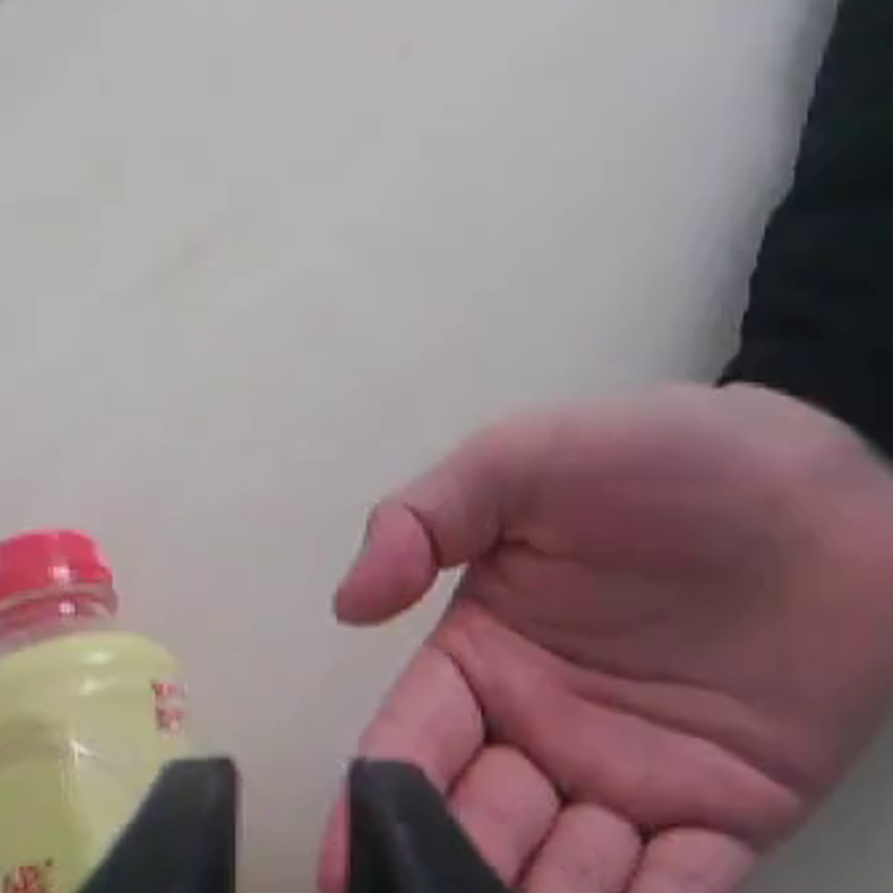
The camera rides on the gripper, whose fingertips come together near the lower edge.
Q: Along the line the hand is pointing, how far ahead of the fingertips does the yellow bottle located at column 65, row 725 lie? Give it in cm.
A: Approximately 17.0 cm.
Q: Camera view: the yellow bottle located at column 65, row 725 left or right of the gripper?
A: Confirmed: left.
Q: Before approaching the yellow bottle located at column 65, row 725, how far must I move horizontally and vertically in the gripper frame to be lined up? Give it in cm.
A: Move the gripper 5.4 cm to the left and 8.4 cm down.
